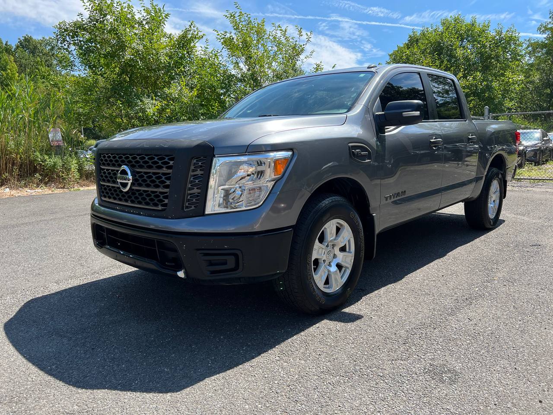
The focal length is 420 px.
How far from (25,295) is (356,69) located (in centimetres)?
356

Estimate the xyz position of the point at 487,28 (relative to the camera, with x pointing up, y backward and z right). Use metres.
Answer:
(17.17, -40.69, 20.24)

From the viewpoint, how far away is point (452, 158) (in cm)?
445

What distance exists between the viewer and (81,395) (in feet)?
7.13

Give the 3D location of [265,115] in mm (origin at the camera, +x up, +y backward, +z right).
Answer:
(825, -3787, -99)

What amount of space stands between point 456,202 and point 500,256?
742 mm

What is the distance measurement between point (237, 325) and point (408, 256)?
2.35m

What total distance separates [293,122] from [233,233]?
35.7 inches

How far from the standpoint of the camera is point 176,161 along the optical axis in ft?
8.52

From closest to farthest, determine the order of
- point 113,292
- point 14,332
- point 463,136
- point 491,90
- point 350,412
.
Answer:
point 350,412 → point 14,332 → point 113,292 → point 463,136 → point 491,90

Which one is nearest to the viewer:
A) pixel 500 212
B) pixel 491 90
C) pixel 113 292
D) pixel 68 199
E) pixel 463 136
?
pixel 113 292

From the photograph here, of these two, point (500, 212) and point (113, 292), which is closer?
point (113, 292)

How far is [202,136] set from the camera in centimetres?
264

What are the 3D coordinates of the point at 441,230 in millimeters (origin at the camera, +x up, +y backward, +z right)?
(-315, -5770, 2252)

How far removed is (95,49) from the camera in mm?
12008

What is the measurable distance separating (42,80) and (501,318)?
20185 millimetres

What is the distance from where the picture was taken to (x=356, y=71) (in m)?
3.99

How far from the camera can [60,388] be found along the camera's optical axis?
7.32 ft

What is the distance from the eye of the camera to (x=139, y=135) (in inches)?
119

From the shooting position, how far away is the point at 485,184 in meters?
5.33

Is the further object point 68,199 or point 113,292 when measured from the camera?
point 68,199

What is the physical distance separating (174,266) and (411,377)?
1.52 meters

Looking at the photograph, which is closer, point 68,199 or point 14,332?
point 14,332
